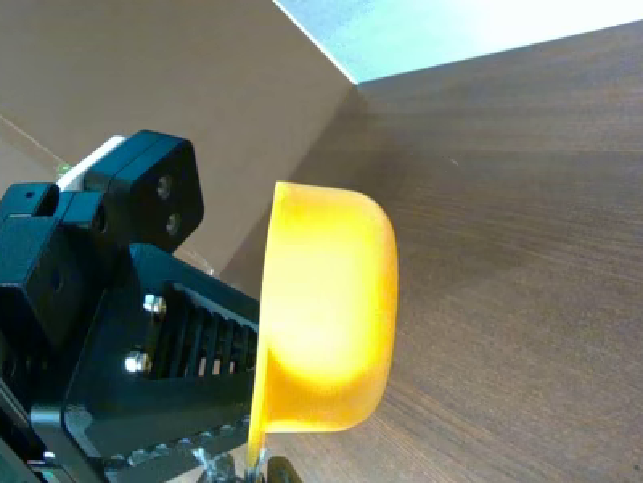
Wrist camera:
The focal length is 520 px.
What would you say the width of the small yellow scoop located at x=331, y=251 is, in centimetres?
roughly 2.9 centimetres
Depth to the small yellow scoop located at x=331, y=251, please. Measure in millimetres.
Its depth is about 108 millimetres.
